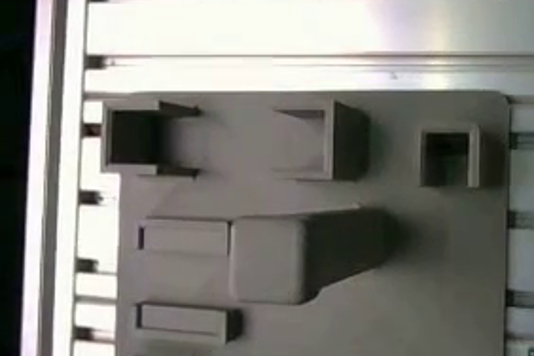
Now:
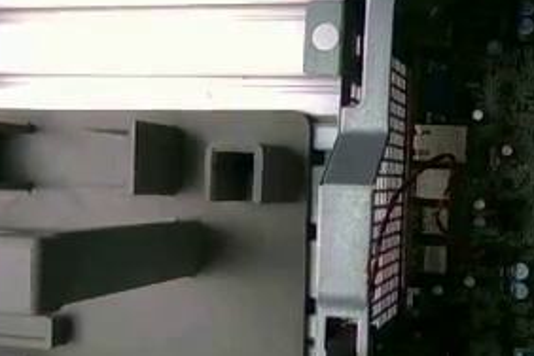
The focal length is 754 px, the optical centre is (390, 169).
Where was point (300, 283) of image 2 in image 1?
[499, 274]
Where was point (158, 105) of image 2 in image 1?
[336, 86]
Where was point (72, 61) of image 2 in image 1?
[239, 40]
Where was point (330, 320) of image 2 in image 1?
out of view
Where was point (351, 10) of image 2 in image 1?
out of view
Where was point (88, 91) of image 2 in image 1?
[256, 72]
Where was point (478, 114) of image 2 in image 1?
out of view
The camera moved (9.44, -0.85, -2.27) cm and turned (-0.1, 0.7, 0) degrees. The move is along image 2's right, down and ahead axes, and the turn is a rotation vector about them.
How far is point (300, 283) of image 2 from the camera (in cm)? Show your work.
In image 1: (499, 274)
Lens distortion: small
Without the rotation = (499, 274) rotated by (0.1, -0.7, 0) degrees = (490, 272)
Parallax in x = 490 - 300 = 190 px
Pixels from centre = 490 - 390 = 100 px
Depth = (focal length * move right - pixels from centre * move ahead) / parallax = (754 * 9.44 - 100 * (-2.27)) / 190 = (7117.76 - (-227)) / 190 = 7344.76 / 190 = 38.7 cm
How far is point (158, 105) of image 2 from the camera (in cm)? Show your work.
In image 1: (336, 86)
Lens distortion: small
Without the rotation = (336, 86) rotated by (0.1, -0.7, 0) degrees = (327, 85)
Parallax in x = 327 - 158 = 169 px
Pixels from centre = 327 - 390 = -63 px
Depth = (focal length * move right - pixels from centre * move ahead) / parallax = (754 * 9.44 - (-63) * (-2.27)) / 169 = (7117.76 - 143.01) / 169 = 6974.75 / 169 = 41.3 cm
